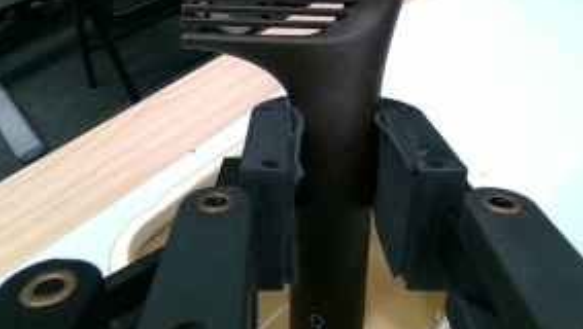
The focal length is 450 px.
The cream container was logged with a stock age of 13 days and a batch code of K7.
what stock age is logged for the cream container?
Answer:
13 days
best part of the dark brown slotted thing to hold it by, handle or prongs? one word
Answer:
Handle
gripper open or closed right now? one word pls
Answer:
Closed
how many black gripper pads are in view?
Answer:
two pads
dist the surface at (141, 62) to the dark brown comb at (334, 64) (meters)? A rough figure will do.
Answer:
1.45
